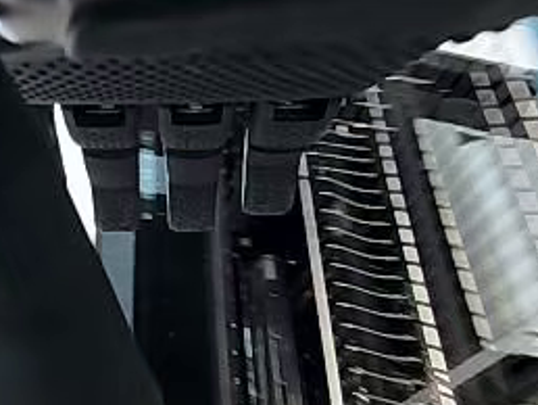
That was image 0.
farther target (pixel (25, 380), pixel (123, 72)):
pixel (123, 72)
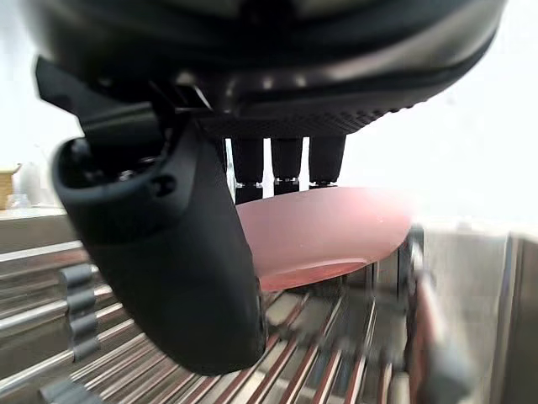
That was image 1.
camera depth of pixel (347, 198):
9 centimeters
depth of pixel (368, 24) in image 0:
6 centimeters
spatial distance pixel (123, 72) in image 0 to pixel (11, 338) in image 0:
4 centimeters
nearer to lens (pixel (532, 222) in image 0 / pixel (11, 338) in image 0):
pixel (11, 338) in image 0
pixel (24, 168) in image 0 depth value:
5 centimeters
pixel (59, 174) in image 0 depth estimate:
6 centimeters
